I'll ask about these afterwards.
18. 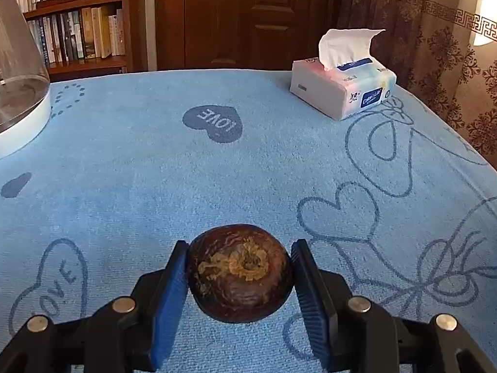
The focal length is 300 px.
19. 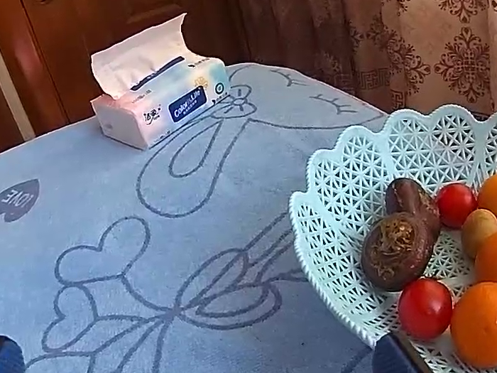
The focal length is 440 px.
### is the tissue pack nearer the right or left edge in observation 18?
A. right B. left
A

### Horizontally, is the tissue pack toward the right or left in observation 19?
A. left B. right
A

